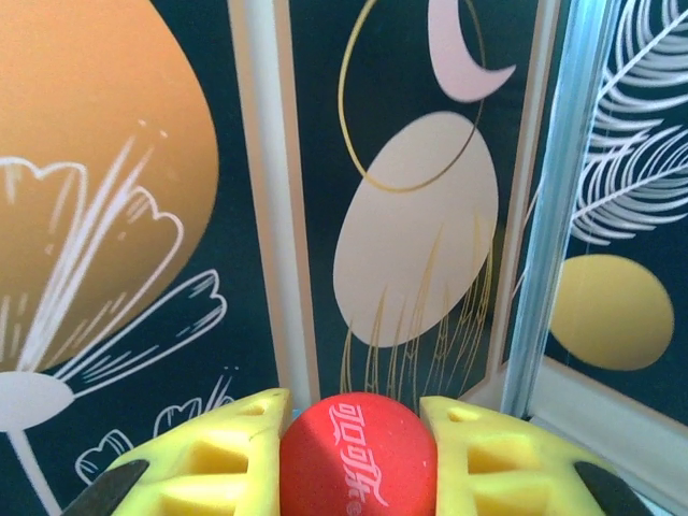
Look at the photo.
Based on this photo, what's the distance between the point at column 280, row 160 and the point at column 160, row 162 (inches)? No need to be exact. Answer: Roughly 3 in.
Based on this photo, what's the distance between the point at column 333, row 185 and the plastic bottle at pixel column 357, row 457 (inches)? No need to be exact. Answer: Roughly 12 in.
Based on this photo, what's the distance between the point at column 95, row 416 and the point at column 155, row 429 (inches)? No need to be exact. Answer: Roughly 2 in.
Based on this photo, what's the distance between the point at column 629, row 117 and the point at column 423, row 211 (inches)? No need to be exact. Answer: Roughly 12 in.
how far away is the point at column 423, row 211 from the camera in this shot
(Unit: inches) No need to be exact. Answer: The point at column 423, row 211 sits about 17 in away.
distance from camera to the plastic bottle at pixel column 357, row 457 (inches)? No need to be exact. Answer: Its depth is about 3 in.
